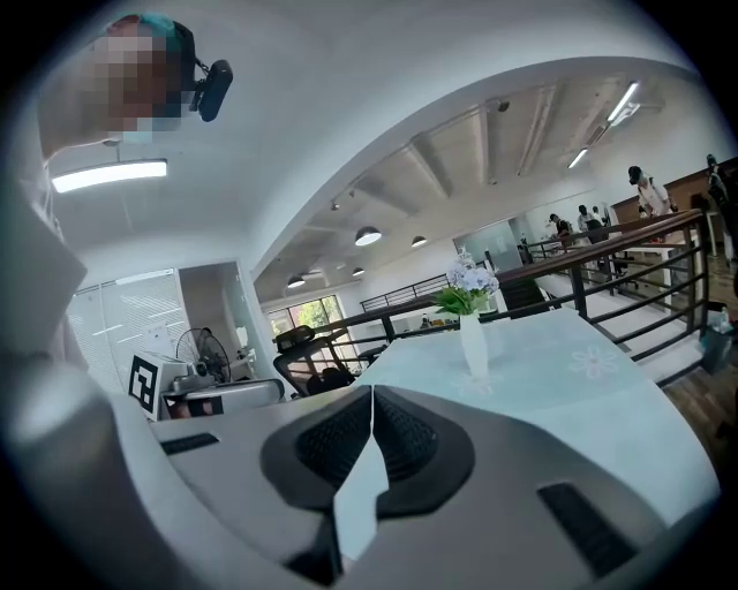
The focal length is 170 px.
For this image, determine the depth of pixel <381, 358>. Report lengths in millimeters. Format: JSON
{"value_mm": 941}
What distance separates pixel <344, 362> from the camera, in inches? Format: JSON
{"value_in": 59.6}
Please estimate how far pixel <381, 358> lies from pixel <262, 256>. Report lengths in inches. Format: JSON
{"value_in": 87.9}
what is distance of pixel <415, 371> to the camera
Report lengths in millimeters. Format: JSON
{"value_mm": 678}
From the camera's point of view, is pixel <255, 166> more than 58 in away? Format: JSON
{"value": true}
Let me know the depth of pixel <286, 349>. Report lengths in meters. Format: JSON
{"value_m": 1.283}
